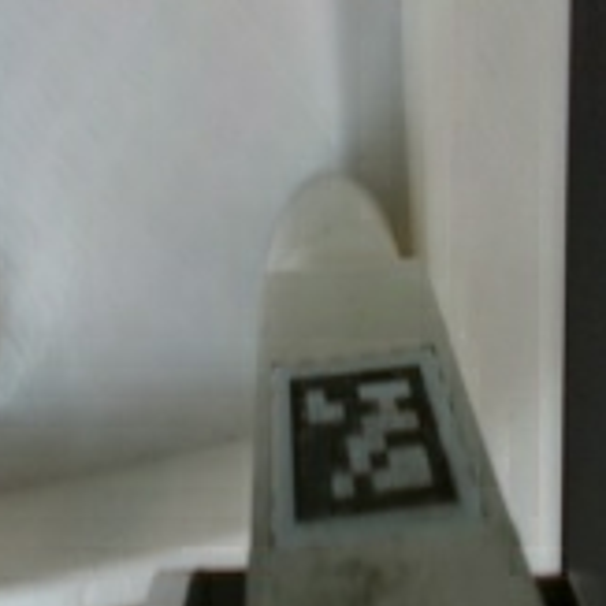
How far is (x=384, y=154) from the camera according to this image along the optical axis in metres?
0.14

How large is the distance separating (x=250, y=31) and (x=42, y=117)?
48 mm

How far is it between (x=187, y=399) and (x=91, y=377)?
0.92 inches

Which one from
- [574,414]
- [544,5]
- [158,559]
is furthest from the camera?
[574,414]

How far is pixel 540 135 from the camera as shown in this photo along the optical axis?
0.11m

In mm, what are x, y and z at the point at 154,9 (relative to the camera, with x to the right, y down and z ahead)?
(-33, -36, 132)

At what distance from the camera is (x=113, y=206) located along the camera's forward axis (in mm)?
140

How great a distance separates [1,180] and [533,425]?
4.83 inches

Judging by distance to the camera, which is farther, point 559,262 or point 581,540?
point 581,540

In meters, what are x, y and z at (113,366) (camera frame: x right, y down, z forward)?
(-0.047, 0.009, 0.148)

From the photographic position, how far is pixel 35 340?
0.481ft

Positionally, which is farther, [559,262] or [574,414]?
[574,414]

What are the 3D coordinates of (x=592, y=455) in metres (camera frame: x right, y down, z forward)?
(0.078, 0.023, 0.154)

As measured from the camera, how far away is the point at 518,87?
4.22 inches

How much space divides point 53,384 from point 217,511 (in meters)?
0.05

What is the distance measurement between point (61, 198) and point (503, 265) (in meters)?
0.10

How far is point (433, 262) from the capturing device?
11.7 centimetres

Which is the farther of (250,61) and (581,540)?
(581,540)

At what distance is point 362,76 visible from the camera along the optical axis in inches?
5.27

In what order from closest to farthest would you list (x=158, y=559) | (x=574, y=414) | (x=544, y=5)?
(x=544, y=5) < (x=158, y=559) < (x=574, y=414)

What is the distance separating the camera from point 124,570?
0.426 ft

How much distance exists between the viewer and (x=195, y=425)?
0.15 metres
